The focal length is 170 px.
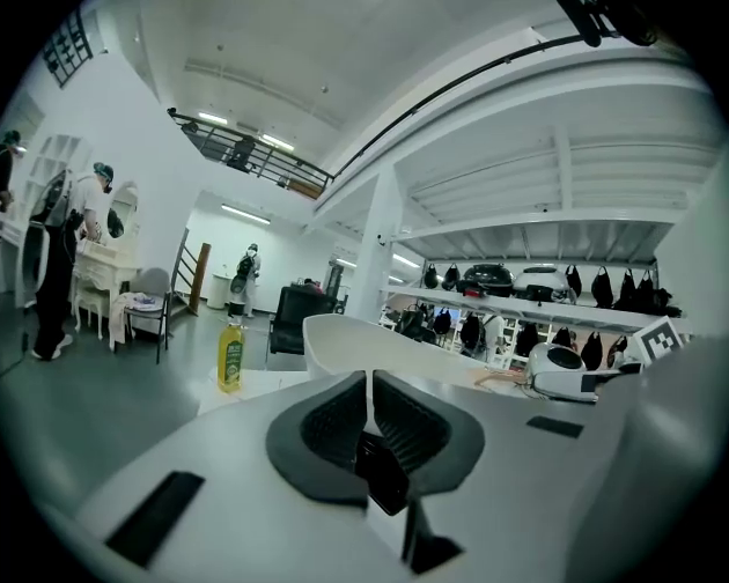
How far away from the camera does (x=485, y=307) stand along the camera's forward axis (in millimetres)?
785

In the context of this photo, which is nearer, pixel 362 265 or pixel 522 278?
pixel 522 278

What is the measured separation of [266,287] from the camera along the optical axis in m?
3.829

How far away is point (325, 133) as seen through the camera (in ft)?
10.271

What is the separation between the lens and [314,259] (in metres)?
4.378

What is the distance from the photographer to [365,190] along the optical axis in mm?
2067

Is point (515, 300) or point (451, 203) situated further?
point (451, 203)

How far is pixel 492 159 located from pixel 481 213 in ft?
3.298

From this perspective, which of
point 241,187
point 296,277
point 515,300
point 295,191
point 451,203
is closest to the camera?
point 515,300

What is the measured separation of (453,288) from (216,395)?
5.484 feet

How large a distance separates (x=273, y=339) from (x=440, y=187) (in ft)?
8.510

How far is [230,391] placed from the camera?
311mm

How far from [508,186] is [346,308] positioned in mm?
2284

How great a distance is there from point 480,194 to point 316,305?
92.99 inches

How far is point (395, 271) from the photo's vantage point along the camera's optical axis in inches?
164.10

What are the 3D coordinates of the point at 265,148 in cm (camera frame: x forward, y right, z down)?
(273.9, -206.1, -298.2)

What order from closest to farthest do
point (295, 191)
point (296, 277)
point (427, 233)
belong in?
point (427, 233), point (295, 191), point (296, 277)

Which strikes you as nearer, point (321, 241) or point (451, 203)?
point (451, 203)

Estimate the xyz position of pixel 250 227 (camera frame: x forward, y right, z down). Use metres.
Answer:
(3.486, -2.632, -1.483)

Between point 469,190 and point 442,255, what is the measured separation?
1.140m

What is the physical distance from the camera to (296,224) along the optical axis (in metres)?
4.041

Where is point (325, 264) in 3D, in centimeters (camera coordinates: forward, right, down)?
(456.4, -103.4, -72.7)

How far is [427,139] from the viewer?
3.803 ft
